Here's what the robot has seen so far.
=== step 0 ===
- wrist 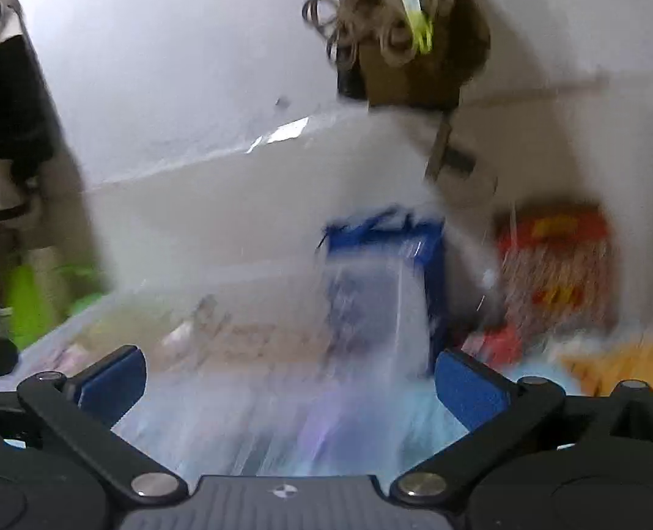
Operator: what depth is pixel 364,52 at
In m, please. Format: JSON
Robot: {"answer_m": 0.687}
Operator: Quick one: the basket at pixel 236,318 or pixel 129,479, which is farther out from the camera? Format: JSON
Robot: {"answer": "basket at pixel 236,318"}
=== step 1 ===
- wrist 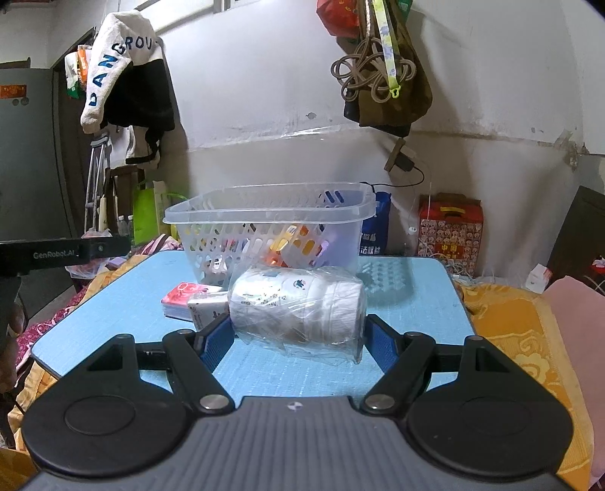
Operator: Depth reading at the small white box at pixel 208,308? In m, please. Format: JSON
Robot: {"answer_m": 0.281}
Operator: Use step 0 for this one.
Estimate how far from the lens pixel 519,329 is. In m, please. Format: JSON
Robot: {"answer_m": 0.964}
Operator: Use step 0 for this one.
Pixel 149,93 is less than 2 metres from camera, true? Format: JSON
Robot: {"answer": true}
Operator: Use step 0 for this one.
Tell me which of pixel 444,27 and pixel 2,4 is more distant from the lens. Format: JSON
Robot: {"answer": "pixel 2,4"}
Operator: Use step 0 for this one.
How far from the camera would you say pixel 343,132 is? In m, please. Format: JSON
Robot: {"answer_m": 0.954}
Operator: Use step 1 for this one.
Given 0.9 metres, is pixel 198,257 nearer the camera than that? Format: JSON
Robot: {"answer": true}
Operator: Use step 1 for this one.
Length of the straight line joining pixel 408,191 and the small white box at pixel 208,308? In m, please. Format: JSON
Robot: {"answer_m": 0.922}
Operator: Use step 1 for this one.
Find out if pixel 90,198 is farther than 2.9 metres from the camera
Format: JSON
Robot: {"answer": false}
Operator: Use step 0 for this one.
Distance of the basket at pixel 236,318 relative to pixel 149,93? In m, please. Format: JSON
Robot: {"answer_m": 0.846}
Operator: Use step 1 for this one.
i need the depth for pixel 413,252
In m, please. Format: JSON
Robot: {"answer_m": 1.067}
